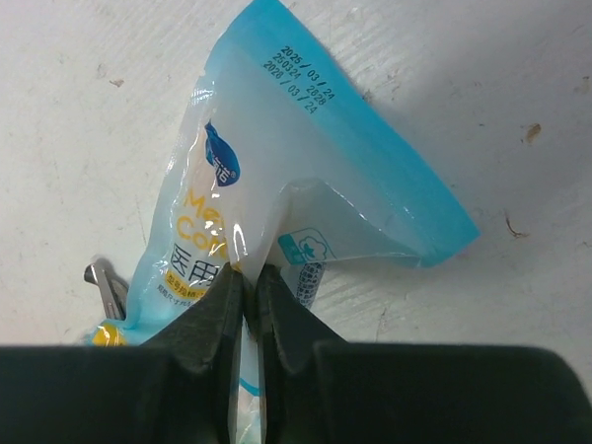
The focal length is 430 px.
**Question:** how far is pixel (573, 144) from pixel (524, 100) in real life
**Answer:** 1.8 cm

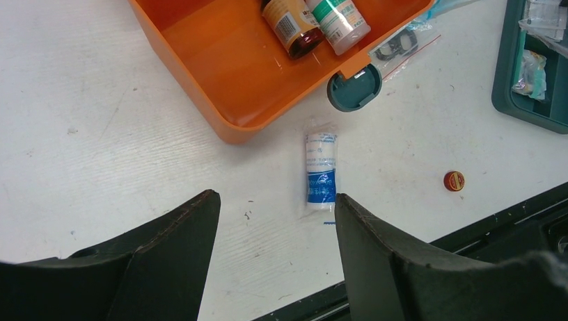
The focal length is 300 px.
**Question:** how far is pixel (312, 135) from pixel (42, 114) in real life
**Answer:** 26.6 cm

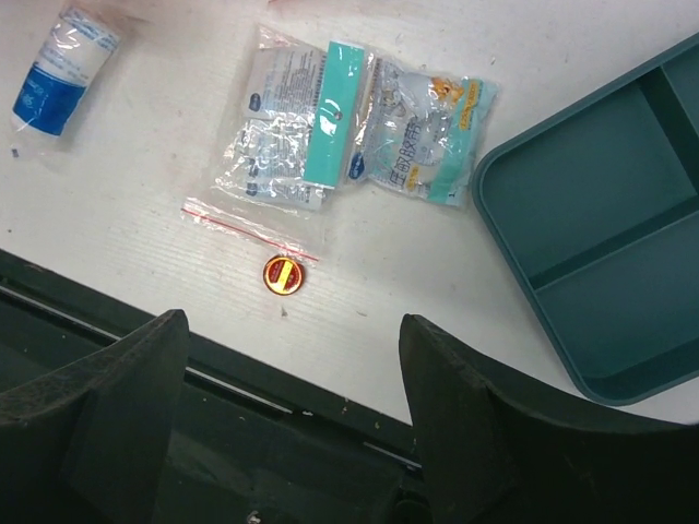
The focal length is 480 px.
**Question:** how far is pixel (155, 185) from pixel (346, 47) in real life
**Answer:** 14.8 cm

